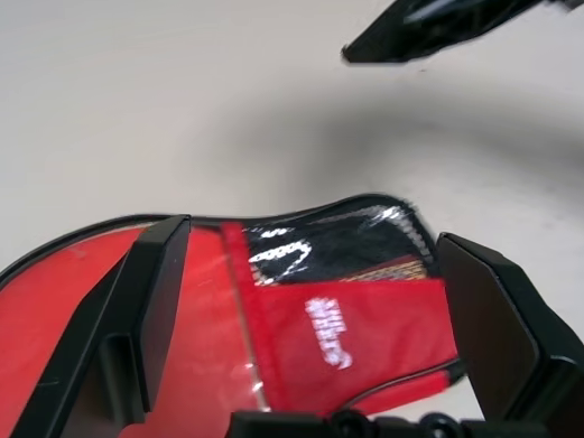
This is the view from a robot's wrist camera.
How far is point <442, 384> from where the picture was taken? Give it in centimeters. 22.7 cm
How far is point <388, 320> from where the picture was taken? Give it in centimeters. 24.4 cm
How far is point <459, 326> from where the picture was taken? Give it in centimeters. 11.5 cm
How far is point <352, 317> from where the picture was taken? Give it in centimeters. 24.6 cm
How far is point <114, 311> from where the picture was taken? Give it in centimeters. 8.2 cm
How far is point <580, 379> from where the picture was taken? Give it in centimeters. 7.7 cm
